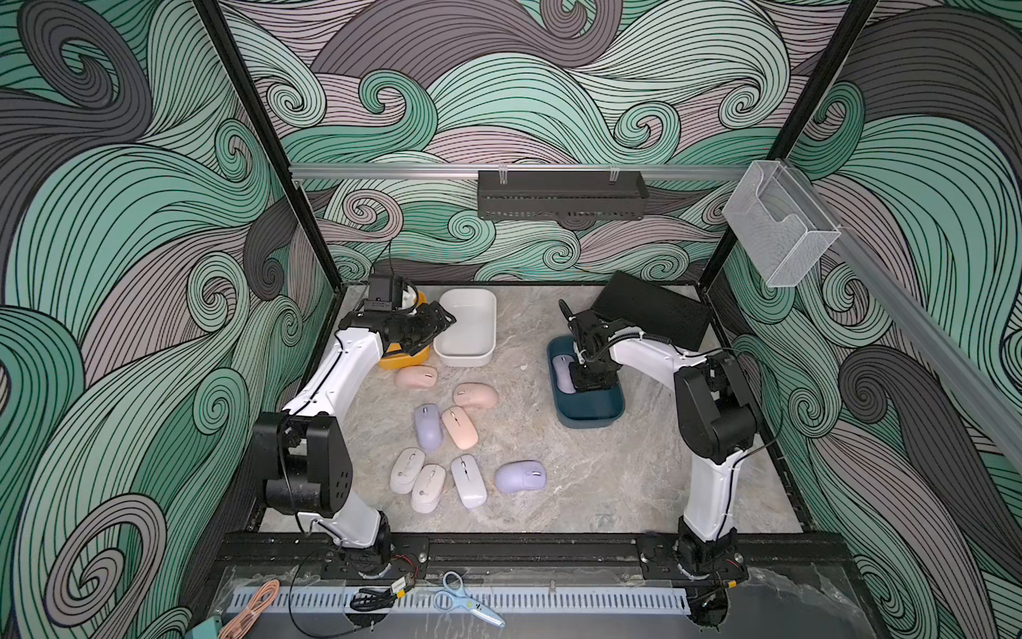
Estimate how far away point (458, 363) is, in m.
1.04
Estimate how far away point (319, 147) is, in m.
0.95
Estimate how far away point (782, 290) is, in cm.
94.4
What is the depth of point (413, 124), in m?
0.90
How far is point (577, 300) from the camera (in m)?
1.21
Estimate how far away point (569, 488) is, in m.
0.84
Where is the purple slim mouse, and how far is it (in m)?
(429, 427), 0.909 m
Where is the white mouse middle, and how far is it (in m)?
(427, 492), 0.808 m
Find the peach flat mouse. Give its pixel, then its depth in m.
(455, 421), 0.915 m
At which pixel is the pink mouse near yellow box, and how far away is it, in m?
(408, 376), 1.001 m
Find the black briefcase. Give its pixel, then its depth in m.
(654, 304), 1.126 m
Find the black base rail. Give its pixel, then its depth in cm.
(740, 556), 74.5 cm
